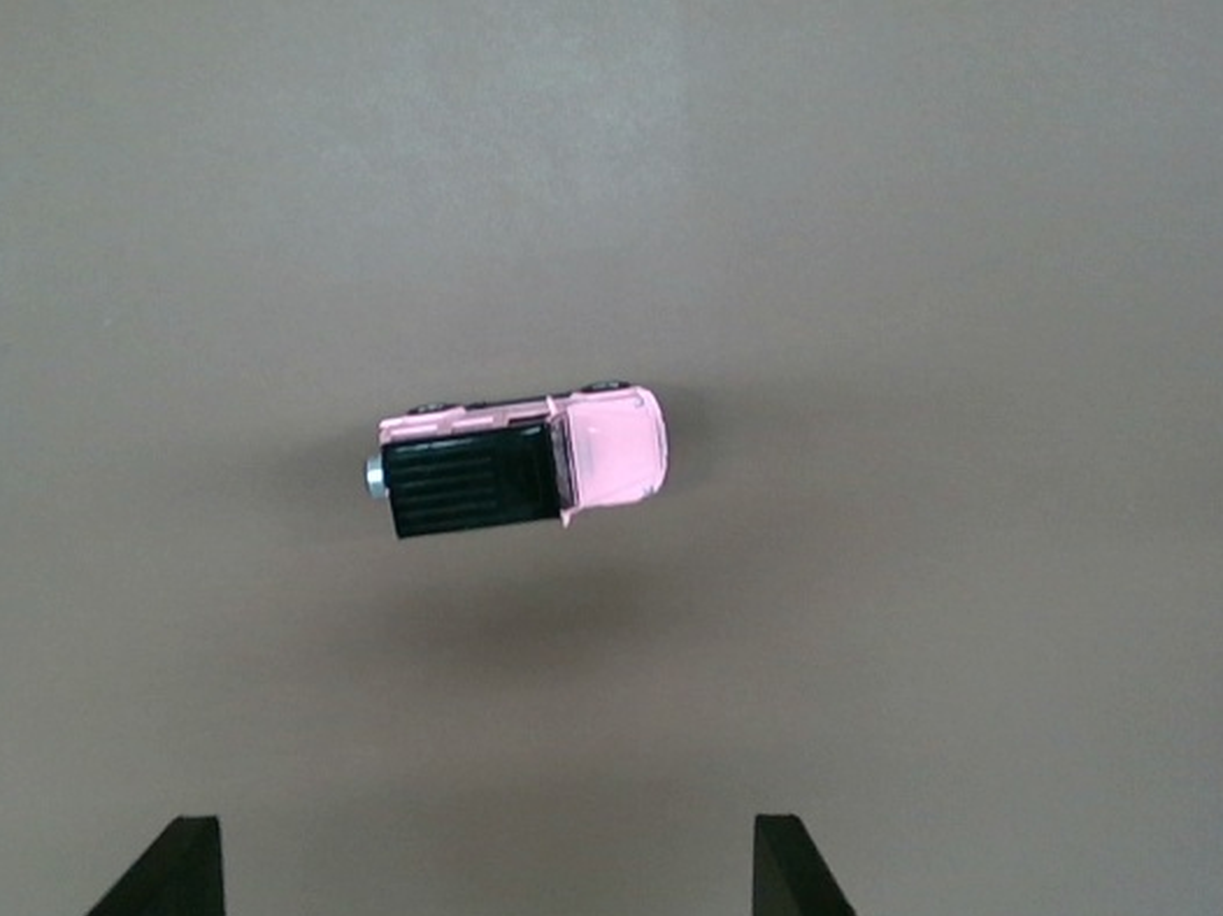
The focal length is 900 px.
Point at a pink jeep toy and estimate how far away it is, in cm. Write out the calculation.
Position in the image: (480, 466)
Edge pixels: (368, 481), (666, 442)
Size in pixels = √((666 − 368)² + (481 − 442)²) = 301 px
Physical size ≈ 13.0 cm
Distance = focal length × physical size / size in pixels = 900 × 13.0 / 301 = 38.9 cm
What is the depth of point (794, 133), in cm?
38.8
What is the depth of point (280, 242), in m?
0.396
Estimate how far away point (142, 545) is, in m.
0.431
